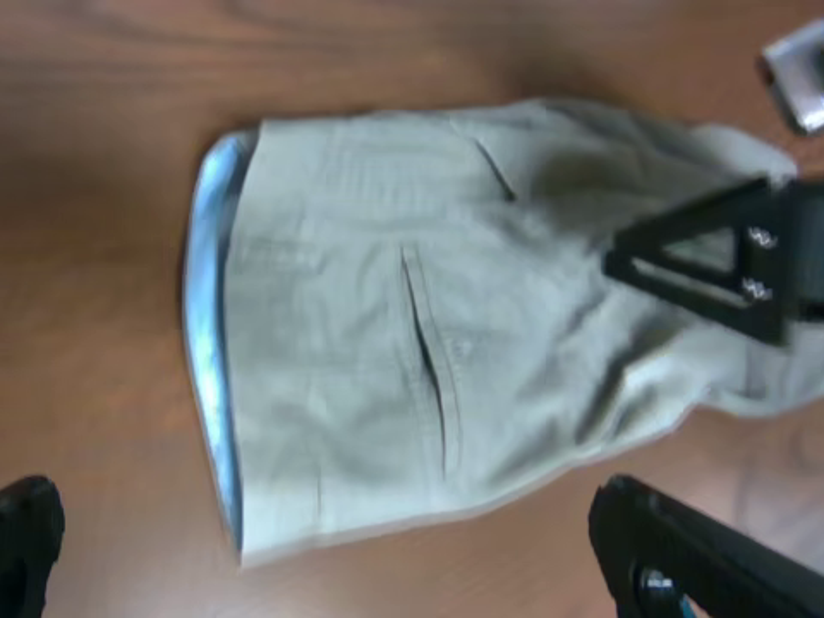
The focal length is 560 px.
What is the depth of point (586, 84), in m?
0.467
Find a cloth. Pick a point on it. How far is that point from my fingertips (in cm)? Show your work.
Where the fingertips would meet: at (325, 506), depth ≈ 9.5 cm
Cloth: at (450, 368), depth ≈ 33.9 cm
Ahead = object depth − fingertip depth = 33.9 − 9.5 = 24.4 cm
Right of the fingertips ≈ 7.3 cm
Down from the fingertips ≈ 0.2 cm
Straight-line distance = √(ahead² + right² + down²) = √(24.4² + 7.3² + 0.2²) = 25.5 cm
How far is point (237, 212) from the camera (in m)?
0.295
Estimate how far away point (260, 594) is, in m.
0.268
